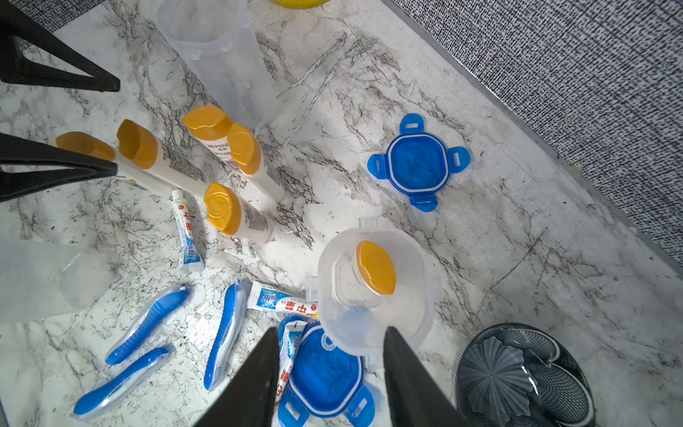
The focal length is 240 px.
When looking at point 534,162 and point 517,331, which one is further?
point 534,162

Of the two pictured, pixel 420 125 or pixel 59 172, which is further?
pixel 420 125

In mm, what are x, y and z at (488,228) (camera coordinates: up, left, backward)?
(-26, -199, -304)

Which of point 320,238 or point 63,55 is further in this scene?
point 320,238

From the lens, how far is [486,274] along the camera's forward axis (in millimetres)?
291

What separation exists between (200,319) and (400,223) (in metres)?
0.271

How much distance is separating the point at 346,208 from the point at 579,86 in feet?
0.991

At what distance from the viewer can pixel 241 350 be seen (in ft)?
0.918

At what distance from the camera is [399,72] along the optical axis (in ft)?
1.191

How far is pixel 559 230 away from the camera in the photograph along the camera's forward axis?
30.0 cm

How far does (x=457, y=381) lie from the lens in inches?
8.36

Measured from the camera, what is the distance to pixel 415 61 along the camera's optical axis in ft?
1.203

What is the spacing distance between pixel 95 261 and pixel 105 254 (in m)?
0.012

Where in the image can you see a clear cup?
(417,259)

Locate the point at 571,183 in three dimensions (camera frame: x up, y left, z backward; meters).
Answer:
(0.029, -0.312, -0.312)

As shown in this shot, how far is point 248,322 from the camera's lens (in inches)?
11.30

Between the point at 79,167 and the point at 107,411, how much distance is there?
0.254 meters

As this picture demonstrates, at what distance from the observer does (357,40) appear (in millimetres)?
380
